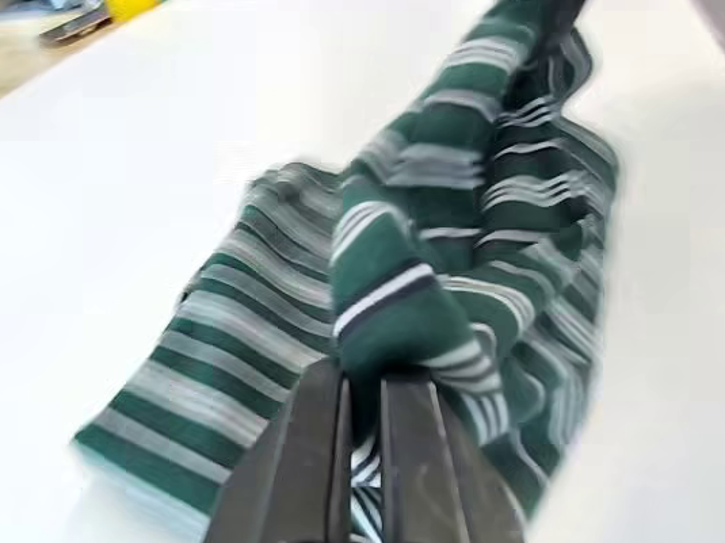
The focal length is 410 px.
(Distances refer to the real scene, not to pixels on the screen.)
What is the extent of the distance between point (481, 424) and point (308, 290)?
0.407 ft

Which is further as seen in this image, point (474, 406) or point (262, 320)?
point (262, 320)

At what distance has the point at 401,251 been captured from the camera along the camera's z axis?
8.6 cm

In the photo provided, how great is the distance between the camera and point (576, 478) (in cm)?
13.8

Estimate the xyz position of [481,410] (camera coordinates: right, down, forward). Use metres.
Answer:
(0.025, 0.029, 0.084)

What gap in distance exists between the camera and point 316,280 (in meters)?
0.20

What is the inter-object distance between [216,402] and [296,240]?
0.339ft

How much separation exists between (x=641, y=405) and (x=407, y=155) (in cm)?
12.9

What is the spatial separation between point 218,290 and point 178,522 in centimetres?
9.6

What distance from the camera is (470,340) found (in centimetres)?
8.3

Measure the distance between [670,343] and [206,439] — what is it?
0.19m

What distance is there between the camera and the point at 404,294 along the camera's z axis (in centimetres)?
8.1

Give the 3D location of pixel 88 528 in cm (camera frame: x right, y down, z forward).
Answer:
(-9.9, 9.2, 13.5)

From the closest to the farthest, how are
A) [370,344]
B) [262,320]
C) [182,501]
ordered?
[370,344] < [182,501] < [262,320]

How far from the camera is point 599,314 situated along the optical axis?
182 millimetres

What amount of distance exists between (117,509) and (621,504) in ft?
0.57

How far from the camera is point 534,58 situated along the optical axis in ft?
0.50

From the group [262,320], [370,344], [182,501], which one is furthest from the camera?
[262,320]

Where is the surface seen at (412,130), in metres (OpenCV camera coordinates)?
(0.016, -0.046, 0.143)

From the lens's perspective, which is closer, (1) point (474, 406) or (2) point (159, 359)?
(1) point (474, 406)

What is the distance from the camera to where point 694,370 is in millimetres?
165

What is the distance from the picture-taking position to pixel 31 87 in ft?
1.46

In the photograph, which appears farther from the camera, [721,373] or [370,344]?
[721,373]
